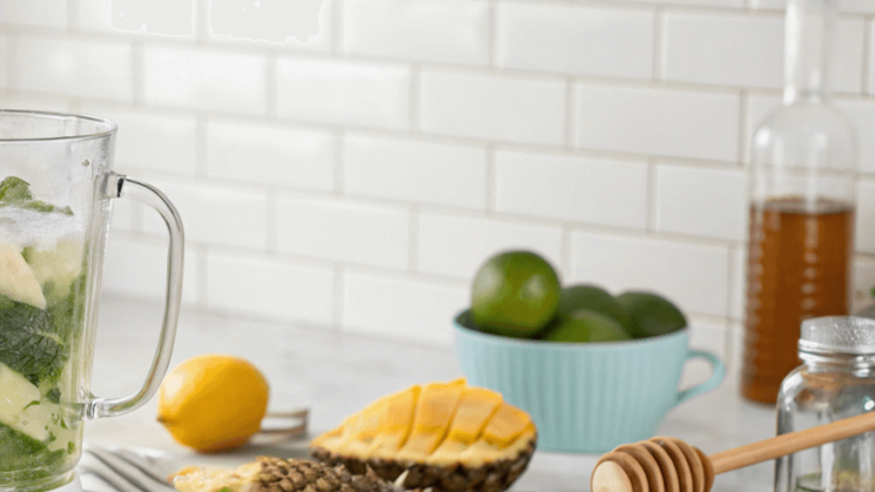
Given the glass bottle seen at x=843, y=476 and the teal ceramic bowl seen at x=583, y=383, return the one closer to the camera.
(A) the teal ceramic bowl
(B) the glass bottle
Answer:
B
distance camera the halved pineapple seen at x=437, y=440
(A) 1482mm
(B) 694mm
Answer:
A
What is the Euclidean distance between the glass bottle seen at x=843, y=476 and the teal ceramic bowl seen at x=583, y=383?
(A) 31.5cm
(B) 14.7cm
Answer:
A
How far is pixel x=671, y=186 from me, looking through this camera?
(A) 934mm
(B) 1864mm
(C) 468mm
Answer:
B
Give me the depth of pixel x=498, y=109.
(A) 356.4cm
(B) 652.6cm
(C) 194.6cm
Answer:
C
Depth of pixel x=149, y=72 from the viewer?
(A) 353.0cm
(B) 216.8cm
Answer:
B
